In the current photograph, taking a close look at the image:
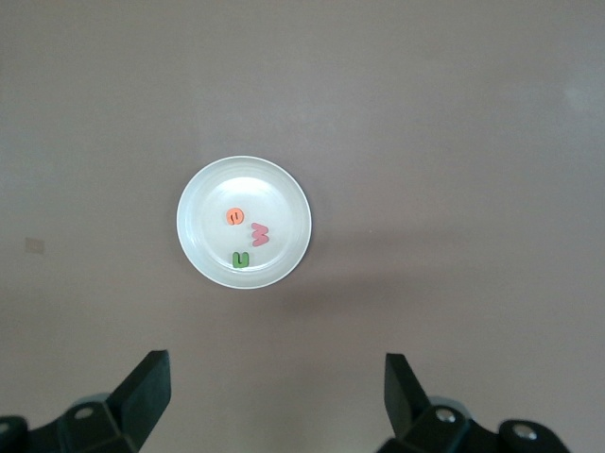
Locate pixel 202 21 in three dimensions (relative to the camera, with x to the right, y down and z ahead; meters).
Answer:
(-0.147, -0.298, 0.523)

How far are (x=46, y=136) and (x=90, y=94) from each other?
0.093 m

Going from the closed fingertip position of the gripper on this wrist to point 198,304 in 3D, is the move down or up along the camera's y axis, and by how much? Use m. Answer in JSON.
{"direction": "down", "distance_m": 0.062}

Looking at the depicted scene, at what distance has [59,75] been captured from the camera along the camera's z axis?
53.5cm

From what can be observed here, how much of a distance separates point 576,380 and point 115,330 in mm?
754

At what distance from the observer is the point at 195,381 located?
0.602 metres

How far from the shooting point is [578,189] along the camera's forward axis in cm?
55.0

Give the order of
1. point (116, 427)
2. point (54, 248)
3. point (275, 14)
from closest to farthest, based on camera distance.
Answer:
point (116, 427) < point (275, 14) < point (54, 248)

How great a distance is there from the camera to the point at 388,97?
53.5 cm

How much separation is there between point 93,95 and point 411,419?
0.607 metres

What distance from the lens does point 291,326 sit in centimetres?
58.5

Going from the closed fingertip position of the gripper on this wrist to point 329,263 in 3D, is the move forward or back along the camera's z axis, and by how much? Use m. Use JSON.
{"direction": "forward", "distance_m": 0.407}

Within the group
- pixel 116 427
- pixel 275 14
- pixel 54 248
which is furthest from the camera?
pixel 54 248

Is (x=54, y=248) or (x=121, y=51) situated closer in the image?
(x=121, y=51)

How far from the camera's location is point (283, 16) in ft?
1.708

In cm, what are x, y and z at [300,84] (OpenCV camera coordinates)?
(-0.7, -21.0, 53.4)

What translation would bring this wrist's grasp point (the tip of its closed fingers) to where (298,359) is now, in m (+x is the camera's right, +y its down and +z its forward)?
(0.000, 0.154, 0.429)

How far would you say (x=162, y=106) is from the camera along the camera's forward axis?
54.0 centimetres

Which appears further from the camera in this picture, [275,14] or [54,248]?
[54,248]

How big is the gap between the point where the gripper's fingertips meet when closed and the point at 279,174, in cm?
40.1

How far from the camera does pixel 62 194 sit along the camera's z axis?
560mm

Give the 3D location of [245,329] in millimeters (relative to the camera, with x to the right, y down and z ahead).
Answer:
(-96, 164, 588)

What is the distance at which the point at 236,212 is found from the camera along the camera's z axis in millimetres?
558

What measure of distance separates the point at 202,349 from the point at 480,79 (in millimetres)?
596

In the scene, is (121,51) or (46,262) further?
(46,262)

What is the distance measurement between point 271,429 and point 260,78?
564mm

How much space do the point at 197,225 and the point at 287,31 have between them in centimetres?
31.4
